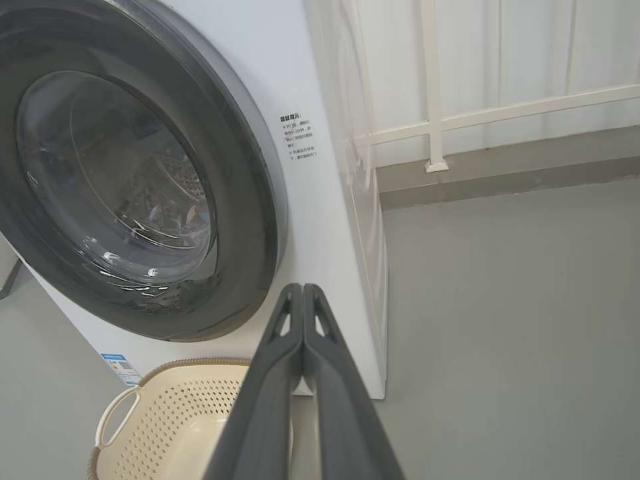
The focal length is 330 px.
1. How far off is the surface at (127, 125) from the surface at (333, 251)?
Around 0.305 m, point to point.
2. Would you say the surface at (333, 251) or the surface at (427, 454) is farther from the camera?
The more distant is the surface at (427, 454).
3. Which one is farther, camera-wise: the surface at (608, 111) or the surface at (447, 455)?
The surface at (608, 111), it's more distant.
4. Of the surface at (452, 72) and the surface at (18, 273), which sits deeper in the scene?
The surface at (18, 273), by depth.
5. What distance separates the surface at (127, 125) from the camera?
Somewhere near 0.388 m.
